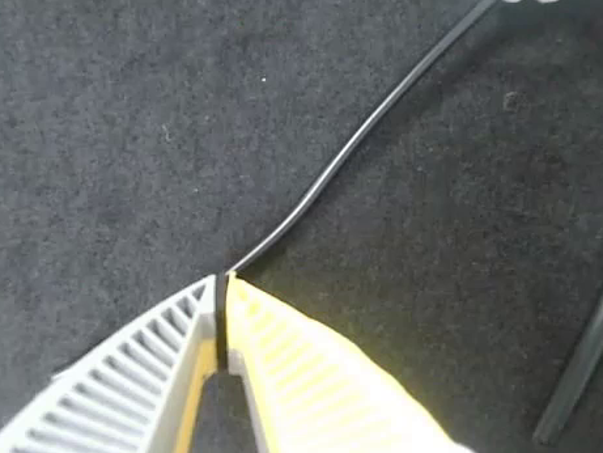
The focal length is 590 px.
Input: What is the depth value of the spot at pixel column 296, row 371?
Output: Close to 10 cm.
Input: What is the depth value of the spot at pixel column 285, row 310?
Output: Close to 11 cm.
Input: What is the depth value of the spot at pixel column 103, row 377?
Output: Close to 9 cm.
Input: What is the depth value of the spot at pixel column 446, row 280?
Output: Close to 14 cm.
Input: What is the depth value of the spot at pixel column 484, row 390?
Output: Close to 14 cm.
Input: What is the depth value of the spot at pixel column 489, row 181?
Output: Close to 14 cm.
